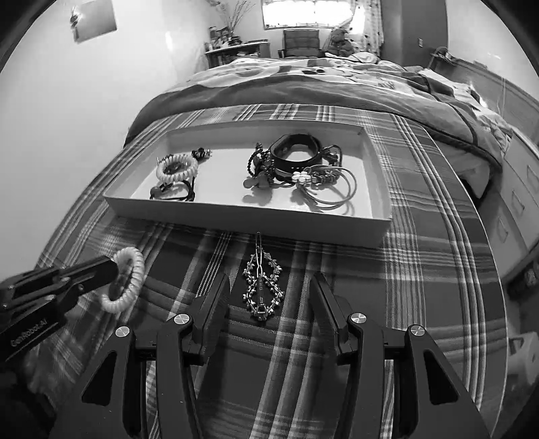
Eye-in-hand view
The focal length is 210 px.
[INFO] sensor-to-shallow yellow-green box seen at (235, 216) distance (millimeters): 149
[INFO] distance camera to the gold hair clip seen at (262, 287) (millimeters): 135
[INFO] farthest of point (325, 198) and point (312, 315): point (325, 198)
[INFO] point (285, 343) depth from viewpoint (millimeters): 110
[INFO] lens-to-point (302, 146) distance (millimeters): 239
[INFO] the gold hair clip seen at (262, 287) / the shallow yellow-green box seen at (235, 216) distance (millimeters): 54
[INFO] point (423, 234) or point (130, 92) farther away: point (130, 92)
